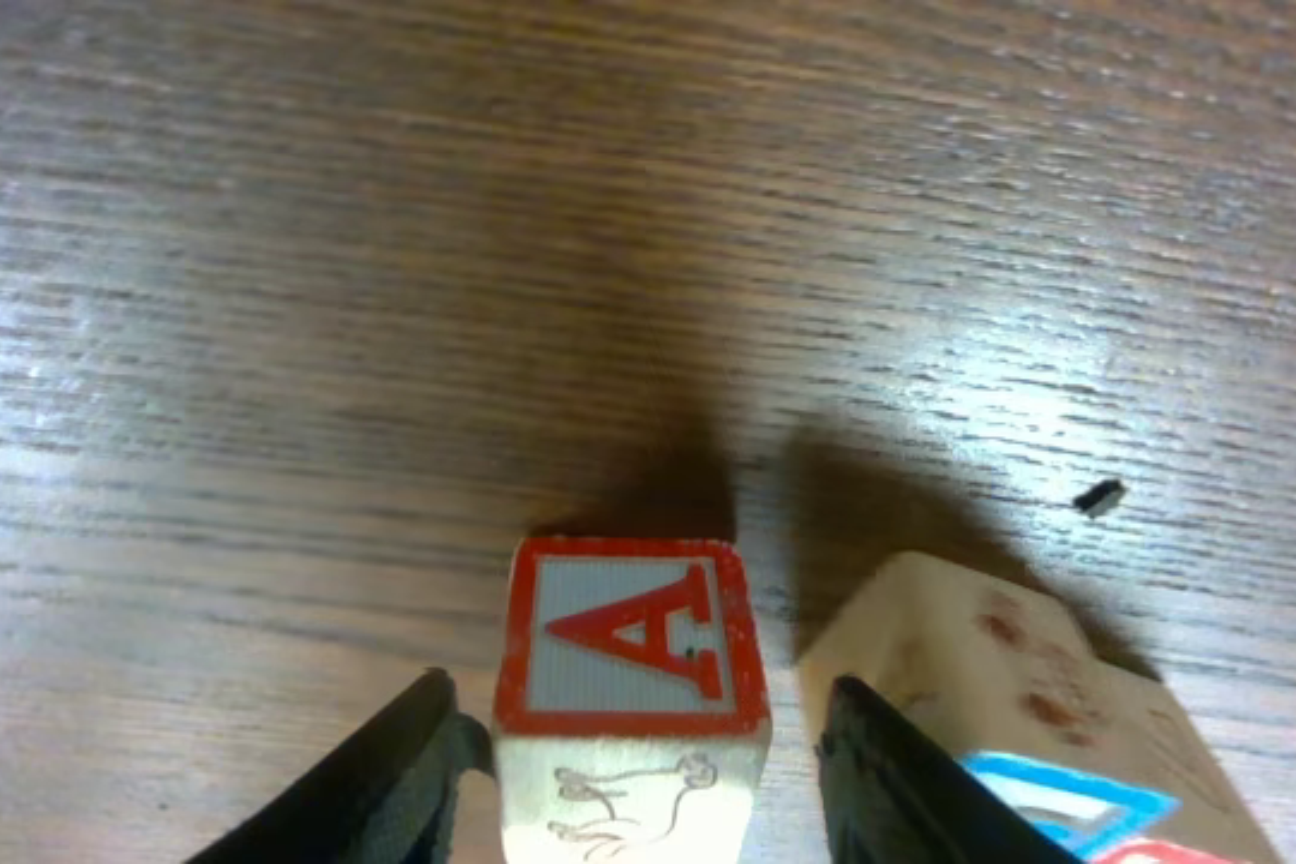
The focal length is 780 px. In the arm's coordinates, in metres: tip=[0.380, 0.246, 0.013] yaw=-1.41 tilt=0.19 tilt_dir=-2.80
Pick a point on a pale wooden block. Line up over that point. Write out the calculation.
Pale wooden block: pixel (632, 728)
Spot straight below the gripper: (637, 716)
Offset right in the picture ≈ -0.001 m
Offset up in the picture ≈ 0.010 m
Picture right, in the arm's axes = (cos(yaw), sin(yaw)) = (cos(-1.41), sin(-1.41)) = (0.160, -0.987)
Picture up, in the arm's axes = (-sin(yaw), cos(yaw)) = (0.987, 0.160)
Move = offset right * picture right + offset up * picture up = -0.001 * (0.160, -0.987) + 0.010 * (0.987, 0.160) = (0.010, 0.003) m
Target = tip + move = (0.380, 0.246) + (0.010, 0.003) = (0.390, 0.249) m
Distance to move = sqrt(0.010^2 + 0.003^2) = 0.010 m
Already lined up (within 0.02 m)? 0.010 < 0.02, so yes
